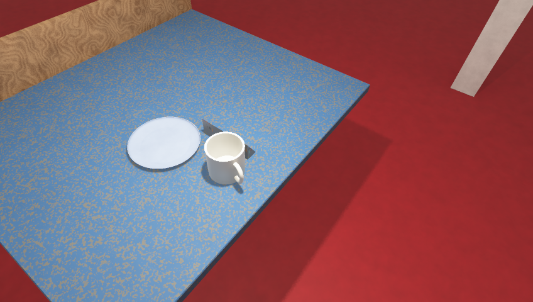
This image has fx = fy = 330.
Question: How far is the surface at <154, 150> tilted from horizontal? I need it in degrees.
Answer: 0 deg

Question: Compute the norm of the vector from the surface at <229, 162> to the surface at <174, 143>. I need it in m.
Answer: 0.22 meters

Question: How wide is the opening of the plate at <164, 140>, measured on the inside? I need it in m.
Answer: 0.18 meters

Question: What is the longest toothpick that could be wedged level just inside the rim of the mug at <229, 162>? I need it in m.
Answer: 0.08 meters

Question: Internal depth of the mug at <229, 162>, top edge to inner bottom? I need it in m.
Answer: 0.08 meters

